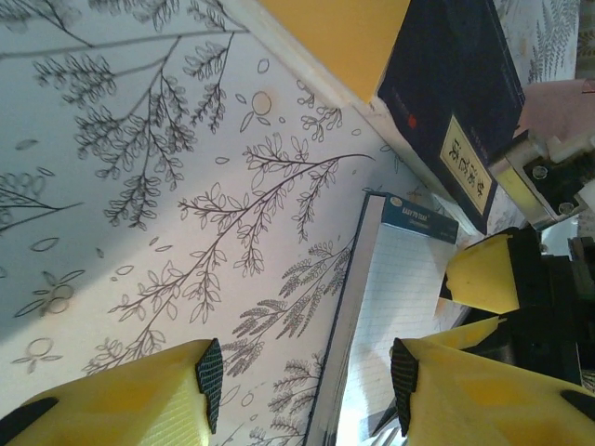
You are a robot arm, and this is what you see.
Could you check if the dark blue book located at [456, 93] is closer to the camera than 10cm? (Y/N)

N

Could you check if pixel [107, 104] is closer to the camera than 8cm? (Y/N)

N

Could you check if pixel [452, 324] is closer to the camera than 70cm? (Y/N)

Y

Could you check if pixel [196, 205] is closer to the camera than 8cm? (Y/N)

N

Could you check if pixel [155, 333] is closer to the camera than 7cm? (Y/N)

N

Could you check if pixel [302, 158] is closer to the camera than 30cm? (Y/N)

Y

